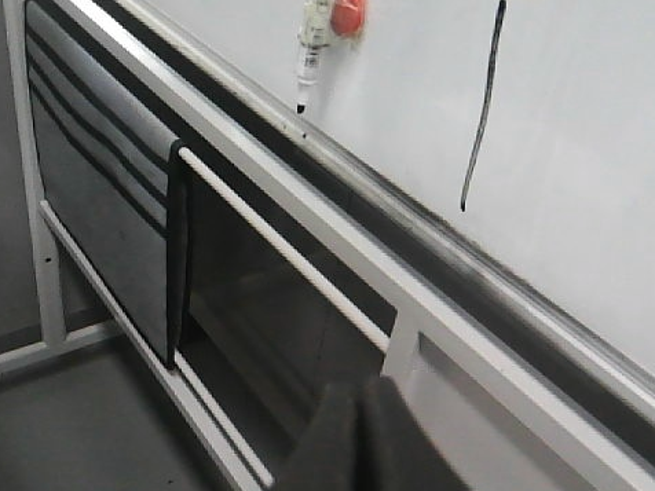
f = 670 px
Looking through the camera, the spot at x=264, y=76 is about 47.1 centimeters away.
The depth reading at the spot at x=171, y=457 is 123.0 centimeters.
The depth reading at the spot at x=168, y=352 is 77.4 centimeters.
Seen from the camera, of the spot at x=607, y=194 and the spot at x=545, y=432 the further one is the spot at x=545, y=432.
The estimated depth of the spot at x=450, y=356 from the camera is 38.2 centimeters.
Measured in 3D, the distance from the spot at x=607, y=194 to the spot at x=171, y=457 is 110.5 centimeters.
